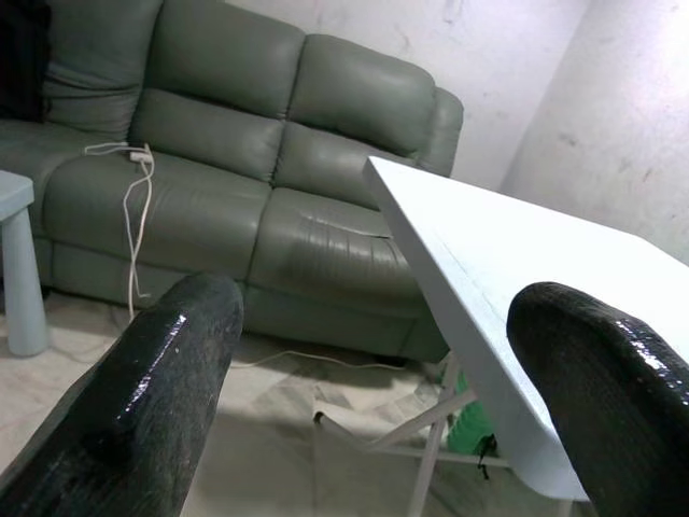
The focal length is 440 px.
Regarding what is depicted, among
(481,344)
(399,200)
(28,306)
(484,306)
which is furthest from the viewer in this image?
(28,306)

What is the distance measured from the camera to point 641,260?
83.9cm

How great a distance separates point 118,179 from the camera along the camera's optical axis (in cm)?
104.2

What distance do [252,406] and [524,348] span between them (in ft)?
3.54

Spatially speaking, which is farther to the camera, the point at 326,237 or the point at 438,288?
the point at 326,237

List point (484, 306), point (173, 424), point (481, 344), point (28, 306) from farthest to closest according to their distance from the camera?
1. point (28, 306)
2. point (484, 306)
3. point (481, 344)
4. point (173, 424)

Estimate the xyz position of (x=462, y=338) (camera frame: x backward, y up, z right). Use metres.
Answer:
(-0.395, -0.073, 0.102)

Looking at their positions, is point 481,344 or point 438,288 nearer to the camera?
point 481,344

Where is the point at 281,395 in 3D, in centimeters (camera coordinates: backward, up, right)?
(-114.0, -35.8, -17.6)

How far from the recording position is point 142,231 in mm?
1017

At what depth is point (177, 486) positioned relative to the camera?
0.07m

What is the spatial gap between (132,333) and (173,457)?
2.0 centimetres

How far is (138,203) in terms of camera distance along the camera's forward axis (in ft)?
3.34

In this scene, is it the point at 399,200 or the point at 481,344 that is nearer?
the point at 481,344

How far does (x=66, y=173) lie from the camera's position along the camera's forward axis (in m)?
1.00

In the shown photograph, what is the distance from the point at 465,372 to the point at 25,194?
909 millimetres

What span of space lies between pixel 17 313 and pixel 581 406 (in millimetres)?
1158

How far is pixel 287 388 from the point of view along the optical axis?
116.9 cm

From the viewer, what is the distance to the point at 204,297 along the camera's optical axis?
0.270ft

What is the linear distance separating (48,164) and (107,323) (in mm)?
418

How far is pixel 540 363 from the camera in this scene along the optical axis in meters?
0.09

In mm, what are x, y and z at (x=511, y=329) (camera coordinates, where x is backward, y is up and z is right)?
(-102, -17, 38)

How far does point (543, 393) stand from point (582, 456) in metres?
0.02
